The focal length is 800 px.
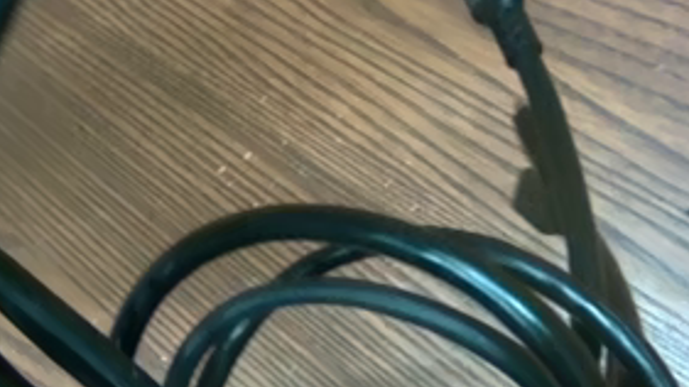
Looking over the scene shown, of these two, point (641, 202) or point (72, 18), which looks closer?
point (641, 202)

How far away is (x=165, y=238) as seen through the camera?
11.49 inches

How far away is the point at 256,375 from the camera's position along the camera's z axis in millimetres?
268

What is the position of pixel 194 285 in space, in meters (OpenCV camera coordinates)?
(-0.055, 0.033, 0.283)

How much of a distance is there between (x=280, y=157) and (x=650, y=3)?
0.13 m

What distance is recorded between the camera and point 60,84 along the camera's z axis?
0.33 meters

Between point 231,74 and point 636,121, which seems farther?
point 231,74

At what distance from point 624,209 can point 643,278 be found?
0.02m

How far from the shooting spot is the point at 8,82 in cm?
33.2

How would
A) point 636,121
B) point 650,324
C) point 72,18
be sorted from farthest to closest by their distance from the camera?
1. point 72,18
2. point 636,121
3. point 650,324

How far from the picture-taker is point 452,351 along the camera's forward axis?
0.846 ft

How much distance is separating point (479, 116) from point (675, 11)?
68mm

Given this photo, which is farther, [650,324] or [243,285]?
[243,285]

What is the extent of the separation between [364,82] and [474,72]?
0.04 m

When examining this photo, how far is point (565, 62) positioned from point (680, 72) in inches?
1.35

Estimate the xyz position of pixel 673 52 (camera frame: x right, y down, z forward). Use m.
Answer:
(0.102, -0.044, 0.277)

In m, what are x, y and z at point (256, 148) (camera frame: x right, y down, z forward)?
(-0.034, -0.016, 0.296)

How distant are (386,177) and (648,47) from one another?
0.302 ft

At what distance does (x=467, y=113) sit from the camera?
0.931ft

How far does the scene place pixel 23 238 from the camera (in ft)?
1.00

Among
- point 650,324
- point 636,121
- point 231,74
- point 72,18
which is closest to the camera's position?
point 650,324

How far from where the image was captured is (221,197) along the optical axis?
29.3 centimetres

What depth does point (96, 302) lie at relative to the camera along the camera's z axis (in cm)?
29.0
